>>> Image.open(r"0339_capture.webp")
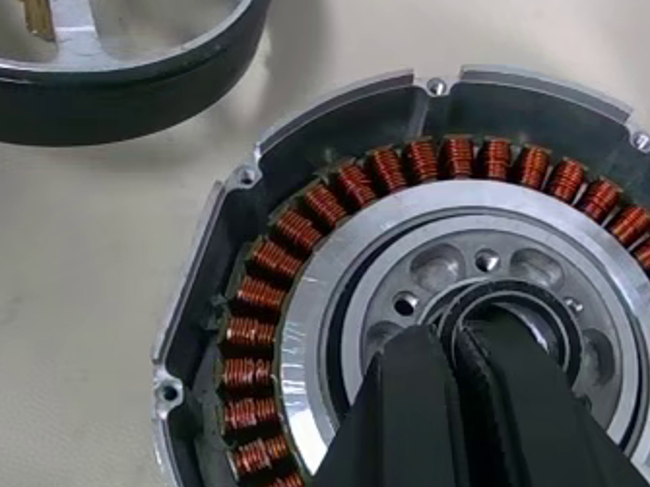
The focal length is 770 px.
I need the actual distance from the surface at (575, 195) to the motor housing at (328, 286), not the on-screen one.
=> 1.7 in
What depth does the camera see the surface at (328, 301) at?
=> 4.4 in
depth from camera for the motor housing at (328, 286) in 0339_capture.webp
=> 4.4 in
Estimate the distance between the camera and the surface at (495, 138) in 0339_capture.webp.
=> 4.8 in
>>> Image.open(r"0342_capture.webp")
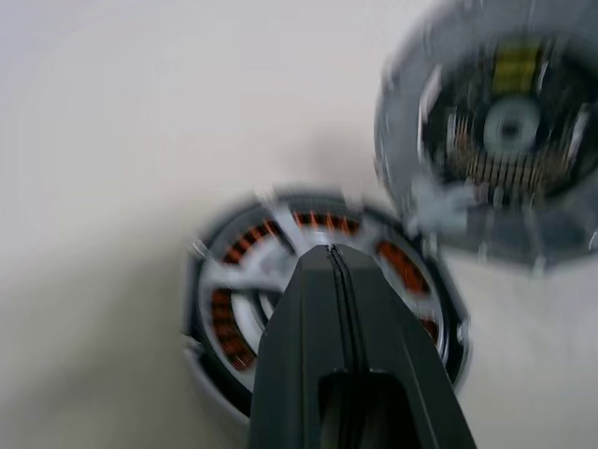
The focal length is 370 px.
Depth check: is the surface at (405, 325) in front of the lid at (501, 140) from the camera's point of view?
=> yes
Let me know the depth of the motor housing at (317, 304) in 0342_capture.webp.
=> 2.7 in
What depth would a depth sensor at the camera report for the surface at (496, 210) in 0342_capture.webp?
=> 5.0 in
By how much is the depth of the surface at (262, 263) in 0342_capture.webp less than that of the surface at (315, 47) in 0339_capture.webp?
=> 1.1 in
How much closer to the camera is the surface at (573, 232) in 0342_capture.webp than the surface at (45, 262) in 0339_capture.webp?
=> 0.8 in
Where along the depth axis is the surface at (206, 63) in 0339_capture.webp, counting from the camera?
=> 5.1 in
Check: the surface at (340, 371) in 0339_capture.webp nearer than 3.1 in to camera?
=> no
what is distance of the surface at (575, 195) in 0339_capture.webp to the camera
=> 4.7 in
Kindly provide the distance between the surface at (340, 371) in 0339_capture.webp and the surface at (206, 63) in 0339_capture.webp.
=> 2.2 in
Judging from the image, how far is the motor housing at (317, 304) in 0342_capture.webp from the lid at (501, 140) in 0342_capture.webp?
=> 3.9 in
